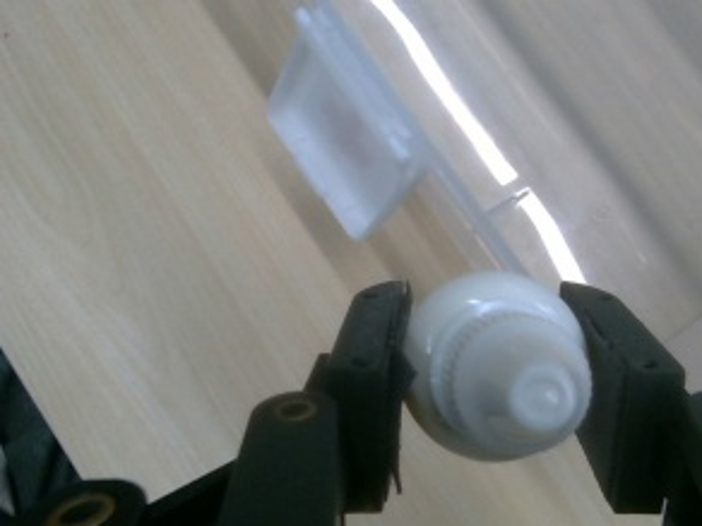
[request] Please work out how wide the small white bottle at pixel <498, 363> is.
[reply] 3 centimetres
